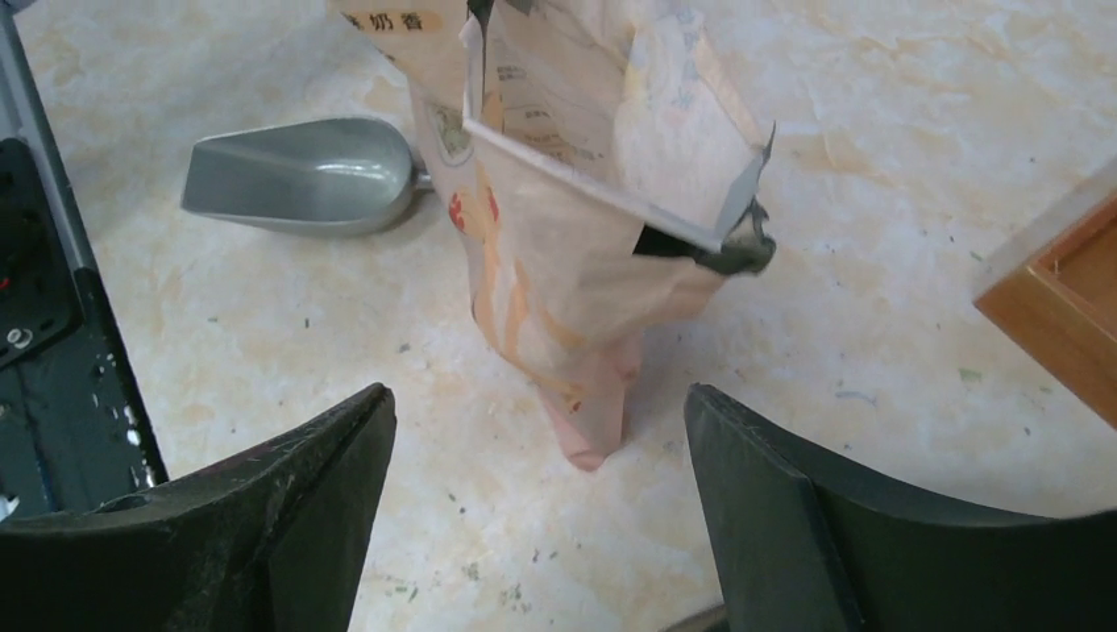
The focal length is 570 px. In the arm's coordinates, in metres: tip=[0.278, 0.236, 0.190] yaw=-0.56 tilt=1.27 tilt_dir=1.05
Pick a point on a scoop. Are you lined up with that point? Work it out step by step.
Scoop: pixel (319, 178)
Going straight down, the gripper lands at: (590, 481)
Error right in the image ≈ -0.183 m
Error up in the image ≈ 0.203 m
Image right, in the arm's axes = (cos(yaw), sin(yaw)) = (cos(-0.56), sin(-0.56)) = (0.847, -0.531)
Image up, in the arm's axes = (-sin(yaw), cos(yaw)) = (0.531, 0.847)
Move = error right × image right + error up × image up = -0.183 × (0.847, -0.531) + 0.203 × (0.531, 0.847) = (-0.047, 0.269) m
Target = tip + move = (0.278, 0.236) + (-0.047, 0.269) = (0.231, 0.505) m
Length of the move = √((-0.047)² + 0.269²) = 0.273 m
Lined up (within 0.02 m)? 0.273 ≥ 0.02, so no
